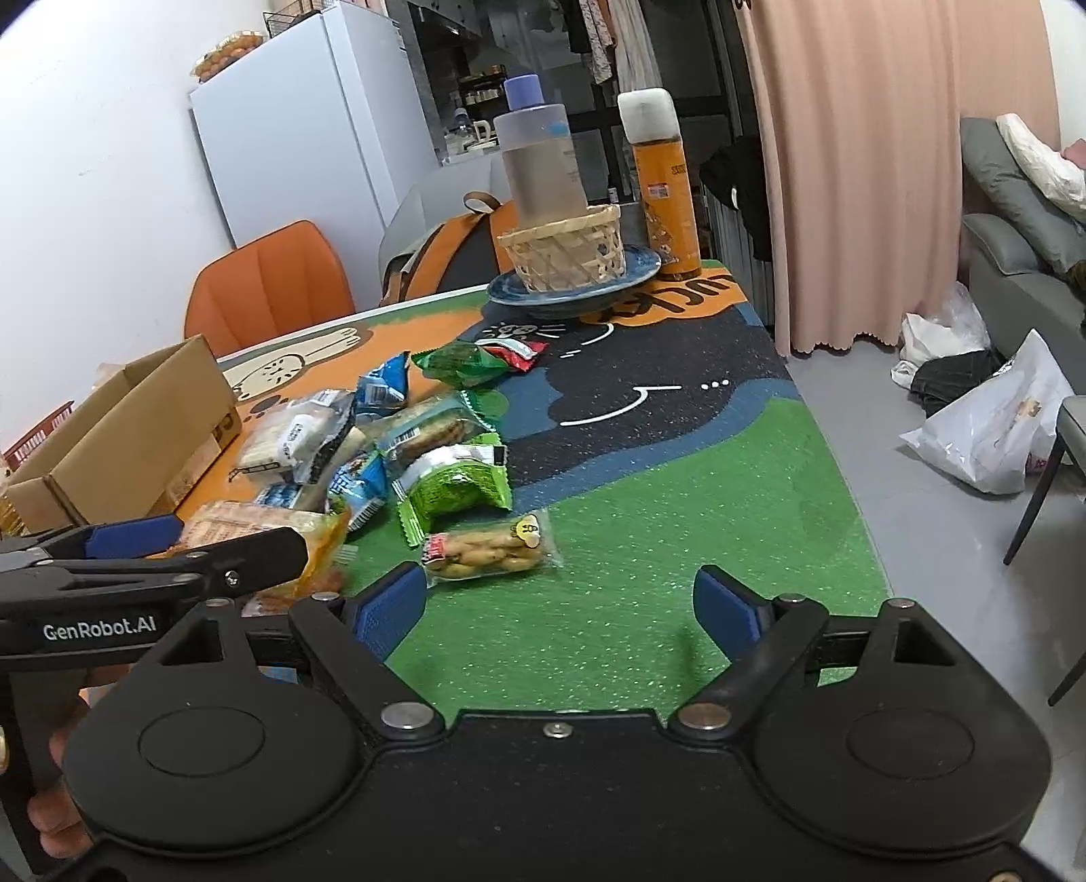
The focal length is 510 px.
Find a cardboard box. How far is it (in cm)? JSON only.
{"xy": [134, 448], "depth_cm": 27.8}
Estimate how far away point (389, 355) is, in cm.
46.8
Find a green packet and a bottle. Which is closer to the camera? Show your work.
Green packet: at (450, 479), depth ≈ 23.5 cm
Bottle: at (650, 121), depth ≈ 37.0 cm
Comparison: 23.5 < 37.0
Answer: green packet
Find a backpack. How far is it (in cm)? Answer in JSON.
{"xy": [461, 252], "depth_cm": 83.3}
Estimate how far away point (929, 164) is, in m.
1.178
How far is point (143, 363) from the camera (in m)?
0.381
